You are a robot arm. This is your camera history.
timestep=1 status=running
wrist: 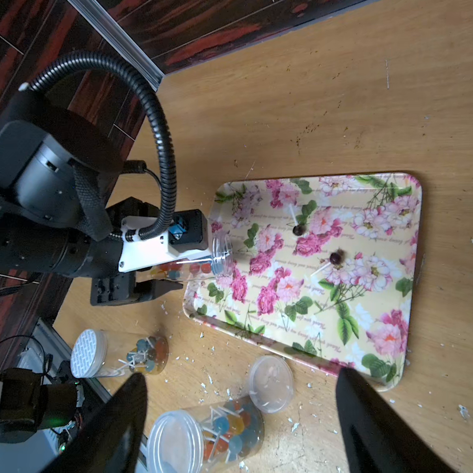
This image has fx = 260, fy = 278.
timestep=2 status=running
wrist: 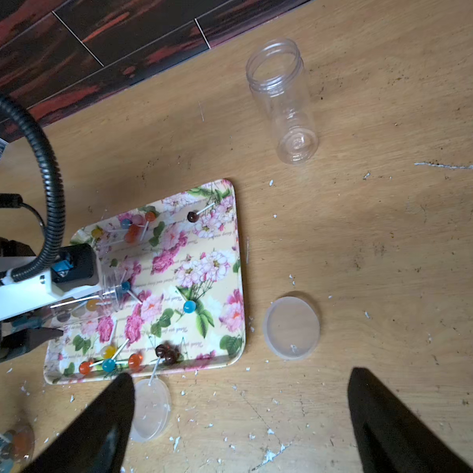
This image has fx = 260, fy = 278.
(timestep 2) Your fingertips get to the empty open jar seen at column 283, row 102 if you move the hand 4.3 cm to the right, 8.0 cm up and 21.8 cm forward.
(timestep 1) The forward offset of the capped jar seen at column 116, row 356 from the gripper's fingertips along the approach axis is 18.2 cm.
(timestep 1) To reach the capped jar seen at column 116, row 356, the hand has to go left.
